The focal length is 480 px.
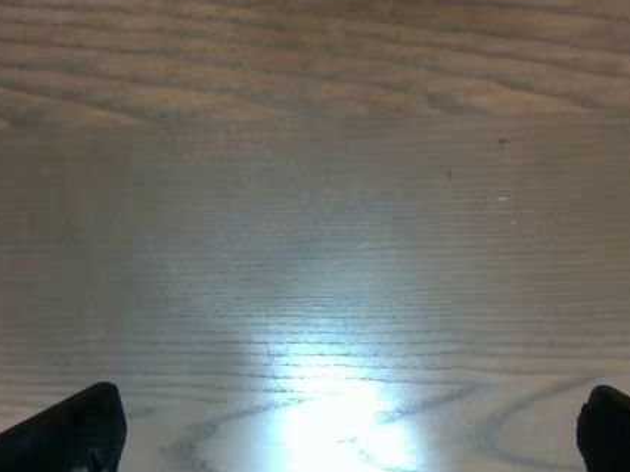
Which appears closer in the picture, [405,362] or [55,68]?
[55,68]

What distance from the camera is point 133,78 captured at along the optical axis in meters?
0.28

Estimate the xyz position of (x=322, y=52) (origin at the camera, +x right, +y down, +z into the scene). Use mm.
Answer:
(5, -106, 279)

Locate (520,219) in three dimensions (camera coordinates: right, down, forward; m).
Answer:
(0.132, -0.011, 0.299)

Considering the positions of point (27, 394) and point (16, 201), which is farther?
point (27, 394)

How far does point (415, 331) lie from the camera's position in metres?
0.31

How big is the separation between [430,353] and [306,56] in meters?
0.20

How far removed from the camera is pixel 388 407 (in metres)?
0.32

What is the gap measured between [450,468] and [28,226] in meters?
0.32

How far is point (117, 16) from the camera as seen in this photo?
0.900ft

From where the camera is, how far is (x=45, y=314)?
1.006 feet

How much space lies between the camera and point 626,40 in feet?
0.91

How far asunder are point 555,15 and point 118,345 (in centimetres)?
33.6

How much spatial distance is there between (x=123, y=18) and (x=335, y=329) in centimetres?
22.1

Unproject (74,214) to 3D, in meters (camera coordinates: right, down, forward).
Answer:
(-0.142, -0.013, 0.295)

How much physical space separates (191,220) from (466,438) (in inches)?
9.44

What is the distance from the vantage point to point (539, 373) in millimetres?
320

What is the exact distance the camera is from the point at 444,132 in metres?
0.29

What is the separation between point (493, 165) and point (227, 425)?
0.24 m

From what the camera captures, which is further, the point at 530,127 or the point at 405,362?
the point at 405,362

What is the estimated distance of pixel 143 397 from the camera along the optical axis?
318 mm
